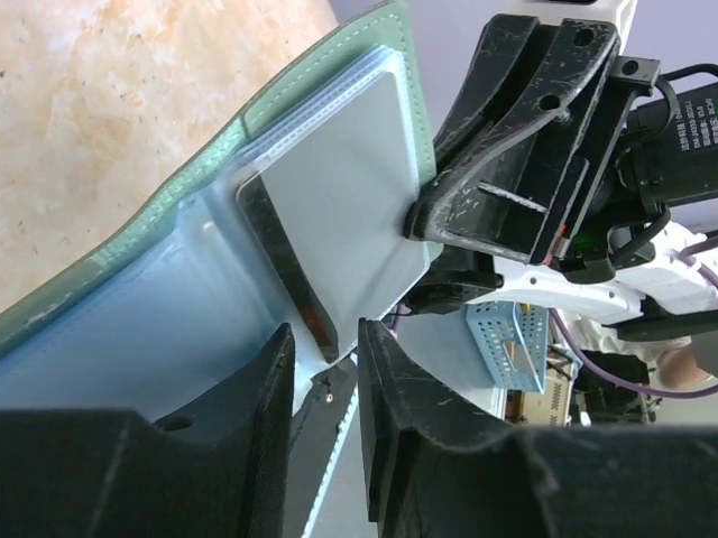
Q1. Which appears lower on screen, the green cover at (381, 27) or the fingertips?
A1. The fingertips.

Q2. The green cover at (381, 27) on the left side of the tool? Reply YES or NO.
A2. NO.

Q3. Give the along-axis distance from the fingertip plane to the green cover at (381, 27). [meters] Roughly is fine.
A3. 0.04 meters.

